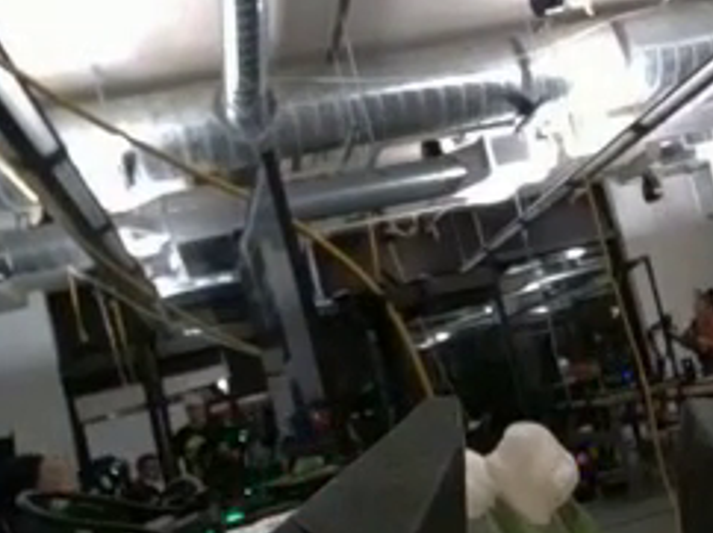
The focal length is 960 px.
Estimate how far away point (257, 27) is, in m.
3.741
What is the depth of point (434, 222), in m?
5.746
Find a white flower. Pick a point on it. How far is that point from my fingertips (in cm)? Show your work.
Where the fingertips would meet: at (581, 437), depth ≈ 10.9 cm
White flower: at (534, 466), depth ≈ 41.5 cm
Ahead = object depth - fingertip depth = 41.5 - 10.9 = 30.6 cm
Right of the fingertips ≈ 0.9 cm
Down from the fingertips ≈ 6.5 cm
Distance = sqrt(ahead^2 + right^2 + down^2) = sqrt(30.6^2 + 0.9^2 + 6.5^2) = 31.3 cm
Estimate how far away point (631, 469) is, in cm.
543.4
